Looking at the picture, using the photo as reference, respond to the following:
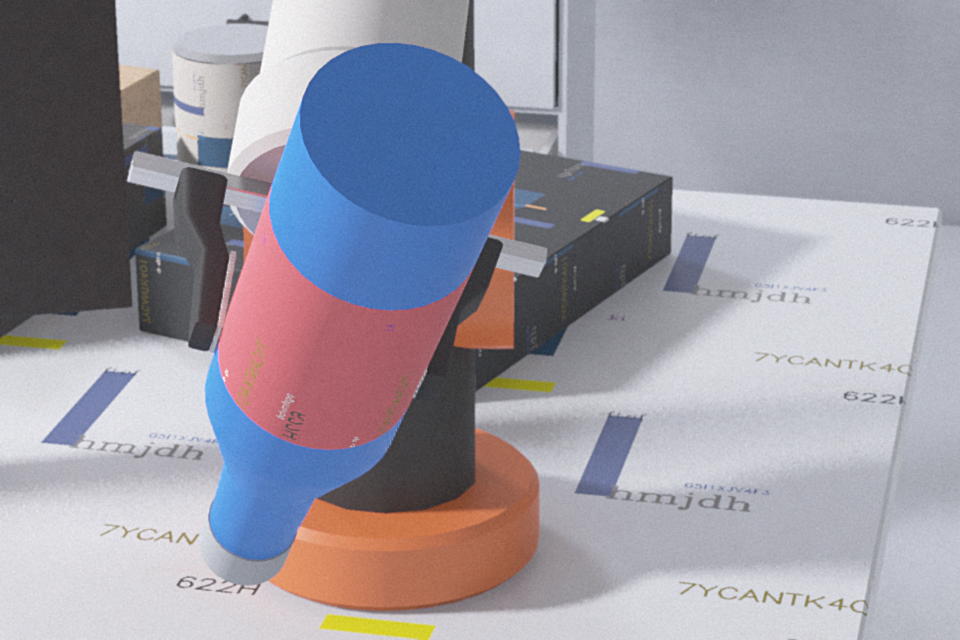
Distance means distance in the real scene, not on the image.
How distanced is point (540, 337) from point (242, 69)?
0.865 ft

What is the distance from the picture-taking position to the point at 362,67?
0.713 metres

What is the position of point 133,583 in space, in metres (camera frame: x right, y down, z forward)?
(-0.153, 0.117, 1.184)

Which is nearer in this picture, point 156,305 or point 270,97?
point 270,97

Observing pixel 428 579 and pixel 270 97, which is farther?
pixel 428 579

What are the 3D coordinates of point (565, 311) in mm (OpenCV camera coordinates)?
(46, -5, 1453)

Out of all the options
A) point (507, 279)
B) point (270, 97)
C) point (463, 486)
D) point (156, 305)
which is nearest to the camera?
point (270, 97)

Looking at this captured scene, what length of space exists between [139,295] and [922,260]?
0.454 metres

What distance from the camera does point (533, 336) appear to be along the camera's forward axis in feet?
4.672

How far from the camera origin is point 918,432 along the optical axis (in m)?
3.609

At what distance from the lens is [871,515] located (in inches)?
49.02

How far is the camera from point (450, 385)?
3.804ft

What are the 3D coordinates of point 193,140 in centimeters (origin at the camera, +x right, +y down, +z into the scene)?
(-17.0, -10.6, 158.4)

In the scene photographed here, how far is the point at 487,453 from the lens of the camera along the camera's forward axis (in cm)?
122.6

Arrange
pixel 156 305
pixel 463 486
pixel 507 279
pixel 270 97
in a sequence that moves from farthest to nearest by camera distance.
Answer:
pixel 156 305
pixel 463 486
pixel 507 279
pixel 270 97

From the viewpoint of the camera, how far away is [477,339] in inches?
44.94

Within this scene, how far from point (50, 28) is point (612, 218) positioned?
382 mm

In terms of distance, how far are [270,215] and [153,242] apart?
728mm

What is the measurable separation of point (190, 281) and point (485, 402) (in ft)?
0.588

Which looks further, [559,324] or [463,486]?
[559,324]

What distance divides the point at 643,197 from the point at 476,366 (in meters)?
0.195

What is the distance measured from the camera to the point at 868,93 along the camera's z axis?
4.306 meters

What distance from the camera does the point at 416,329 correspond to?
2.413ft
